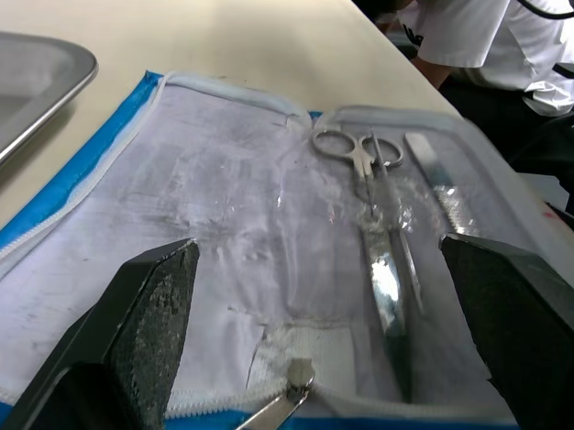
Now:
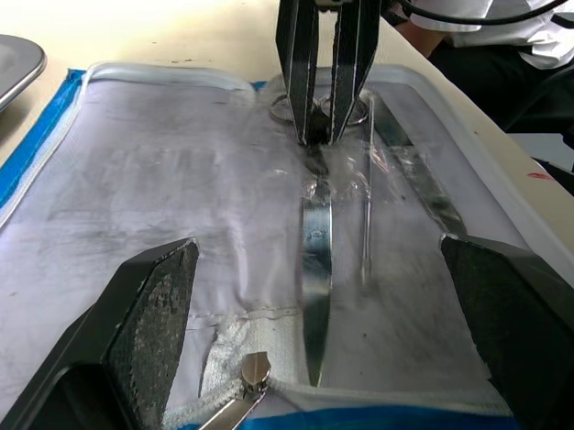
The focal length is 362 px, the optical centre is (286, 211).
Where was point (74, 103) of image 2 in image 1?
[150, 101]
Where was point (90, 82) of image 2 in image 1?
[166, 85]
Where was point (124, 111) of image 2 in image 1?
[193, 116]
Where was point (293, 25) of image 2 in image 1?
moved
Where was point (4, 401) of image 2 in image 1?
hidden
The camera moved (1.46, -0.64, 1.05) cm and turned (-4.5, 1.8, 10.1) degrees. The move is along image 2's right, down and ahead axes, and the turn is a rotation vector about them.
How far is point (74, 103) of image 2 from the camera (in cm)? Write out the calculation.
Same point in image 1: (150, 101)
Lens distortion: small
With the camera's turn undone = (150, 101) rotated by (4.5, -1.8, -10.1) degrees = (113, 95)
Parallax in x = 113 − 74 = 39 px
Pixels from centre = 113 − 286 = -173 px
Depth = (focal length × move right − pixels from centre × move ahead) ÷ parallax = (362 × 1.46 − (-173) × 1.05) ÷ 39 = (528.52 − (-181.65)) ÷ 39 = 710.17 ÷ 39 = 18.2 cm
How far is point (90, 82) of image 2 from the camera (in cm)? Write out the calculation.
Same point in image 1: (166, 85)
Lens distortion: small
With the camera's turn undone = (166, 85) rotated by (4.5, -1.8, -10.1) degrees = (126, 76)
Parallax in x = 126 − 90 = 36 px
Pixels from centre = 126 − 286 = -160 px
Depth = (focal length × move right − pixels from centre × move ahead) ÷ parallax = (362 × 1.46 − (-160) × 1.05) ÷ 36 = (528.52 − (-168)) ÷ 36 = 696.52 ÷ 36 = 19.3 cm
